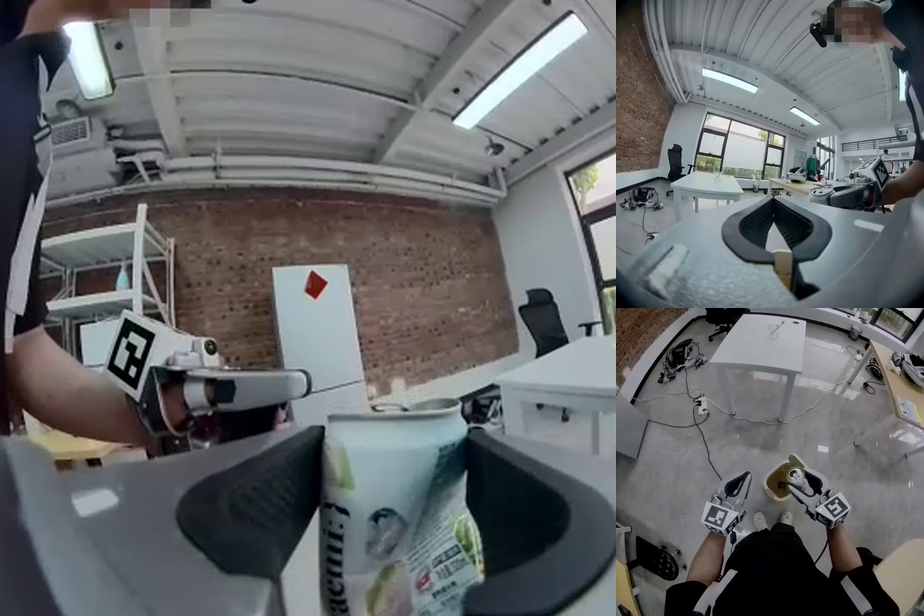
Seen from the camera, pixel (x=563, y=103) lies at a depth of 1.17 m.
In this image, the depth of pixel (x=536, y=193) is roughly 2.12 m.
The distance between the camera and pixel (x=613, y=269) comes out to 1.43 m.
Looking through the camera, pixel (x=528, y=378) is about 0.62 m away.
Of pixel (x=280, y=203) and pixel (x=485, y=415), nearest the camera position is pixel (x=485, y=415).
